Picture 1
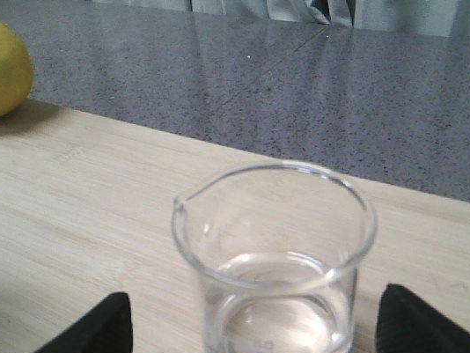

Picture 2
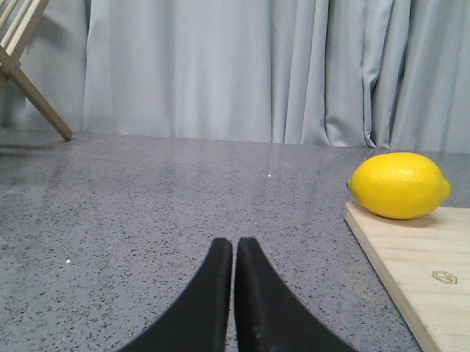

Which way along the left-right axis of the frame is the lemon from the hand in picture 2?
Right.
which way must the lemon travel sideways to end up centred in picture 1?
Right.
